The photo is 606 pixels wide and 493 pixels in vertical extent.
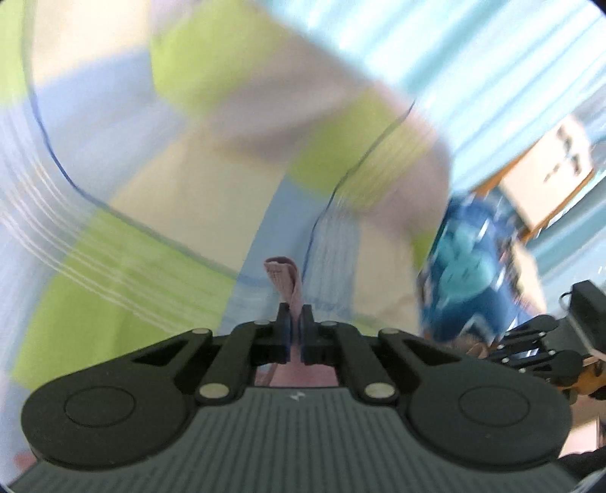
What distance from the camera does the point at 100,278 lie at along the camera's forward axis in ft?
0.580

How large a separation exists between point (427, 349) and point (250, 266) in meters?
0.204

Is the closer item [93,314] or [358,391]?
[358,391]

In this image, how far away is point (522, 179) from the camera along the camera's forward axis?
1.051 meters

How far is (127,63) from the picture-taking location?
0.194 m

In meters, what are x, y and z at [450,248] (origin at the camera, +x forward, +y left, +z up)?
(0.711, -0.426, -0.005)

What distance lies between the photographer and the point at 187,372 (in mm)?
70

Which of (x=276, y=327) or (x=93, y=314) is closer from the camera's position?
(x=276, y=327)

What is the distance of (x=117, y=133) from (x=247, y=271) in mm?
198

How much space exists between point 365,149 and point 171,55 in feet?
0.998

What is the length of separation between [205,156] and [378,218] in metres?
0.277

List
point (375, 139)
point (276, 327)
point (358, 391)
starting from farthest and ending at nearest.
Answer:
point (375, 139), point (276, 327), point (358, 391)

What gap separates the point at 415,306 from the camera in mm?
380

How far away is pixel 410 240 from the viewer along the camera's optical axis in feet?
1.528

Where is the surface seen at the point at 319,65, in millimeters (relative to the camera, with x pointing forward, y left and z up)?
(344, -29, 260)

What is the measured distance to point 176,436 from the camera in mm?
44

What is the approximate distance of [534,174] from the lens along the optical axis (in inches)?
39.58
